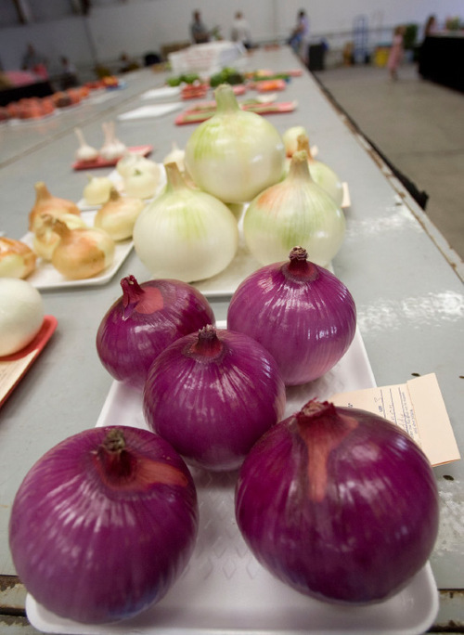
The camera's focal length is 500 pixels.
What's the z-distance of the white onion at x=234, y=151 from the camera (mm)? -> 509
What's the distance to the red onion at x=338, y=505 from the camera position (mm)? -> 249
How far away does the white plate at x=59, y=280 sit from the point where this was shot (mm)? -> 611
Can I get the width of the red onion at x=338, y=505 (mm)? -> 107
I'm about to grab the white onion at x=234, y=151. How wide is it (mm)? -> 125
